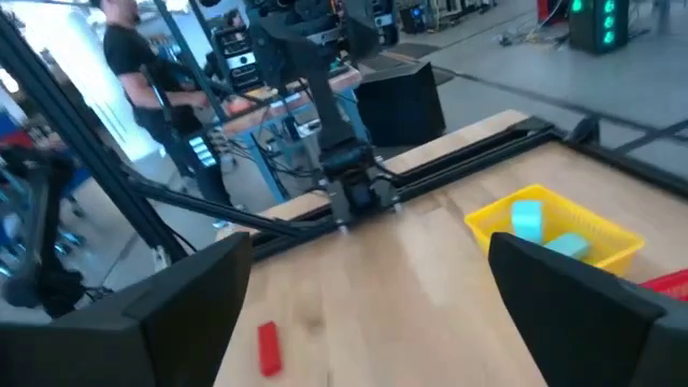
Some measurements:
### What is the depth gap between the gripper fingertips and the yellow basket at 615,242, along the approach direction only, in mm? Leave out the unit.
225

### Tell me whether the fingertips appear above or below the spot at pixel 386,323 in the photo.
above

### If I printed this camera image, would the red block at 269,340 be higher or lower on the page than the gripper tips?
lower

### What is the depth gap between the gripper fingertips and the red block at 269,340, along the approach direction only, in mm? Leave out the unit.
273

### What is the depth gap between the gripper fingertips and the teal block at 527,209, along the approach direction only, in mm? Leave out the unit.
293

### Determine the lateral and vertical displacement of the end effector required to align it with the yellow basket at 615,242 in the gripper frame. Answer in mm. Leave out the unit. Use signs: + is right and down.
+276, +121

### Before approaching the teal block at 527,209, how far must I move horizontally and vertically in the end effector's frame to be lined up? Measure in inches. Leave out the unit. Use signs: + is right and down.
+8.4, +4.4

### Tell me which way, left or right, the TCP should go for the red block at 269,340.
left

